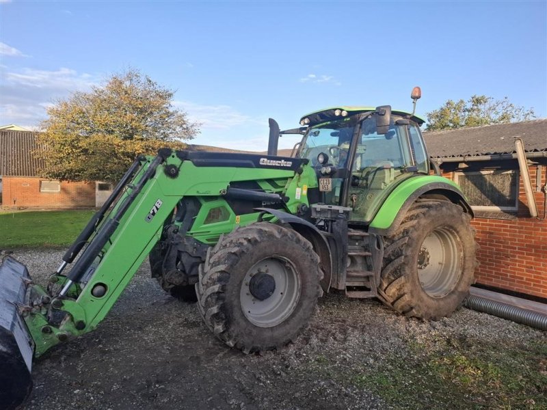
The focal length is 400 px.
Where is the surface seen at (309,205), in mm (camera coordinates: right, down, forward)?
(466, 4, 5164)

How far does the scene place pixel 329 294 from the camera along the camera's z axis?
20.2 ft

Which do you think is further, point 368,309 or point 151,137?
point 151,137

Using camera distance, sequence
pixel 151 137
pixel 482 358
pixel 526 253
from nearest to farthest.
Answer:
pixel 482 358 < pixel 526 253 < pixel 151 137

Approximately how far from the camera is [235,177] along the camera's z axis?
14.8 feet

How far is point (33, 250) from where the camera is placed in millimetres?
10305

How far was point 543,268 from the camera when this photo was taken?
6.62 meters

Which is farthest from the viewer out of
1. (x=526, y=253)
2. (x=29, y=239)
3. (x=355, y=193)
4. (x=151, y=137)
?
(x=151, y=137)

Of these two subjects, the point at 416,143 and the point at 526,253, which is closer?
the point at 416,143

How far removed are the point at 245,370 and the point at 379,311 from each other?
8.23ft

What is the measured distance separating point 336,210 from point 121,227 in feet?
8.25

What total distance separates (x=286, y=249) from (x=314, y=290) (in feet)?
1.85

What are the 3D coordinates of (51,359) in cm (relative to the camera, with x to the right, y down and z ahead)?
(-209, 146, 375)

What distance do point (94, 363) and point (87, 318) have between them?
0.57 metres

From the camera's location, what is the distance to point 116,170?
18797 mm

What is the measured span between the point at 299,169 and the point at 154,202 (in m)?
1.93

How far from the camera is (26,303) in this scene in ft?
12.7

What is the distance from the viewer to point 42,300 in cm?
365

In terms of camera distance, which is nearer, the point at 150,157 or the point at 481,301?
the point at 150,157

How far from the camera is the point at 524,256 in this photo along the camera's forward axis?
686cm

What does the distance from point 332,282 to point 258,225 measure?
4.16 ft

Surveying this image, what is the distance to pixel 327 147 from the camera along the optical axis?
5594mm

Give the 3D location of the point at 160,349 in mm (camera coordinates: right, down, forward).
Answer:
(-1171, 1497, 4117)
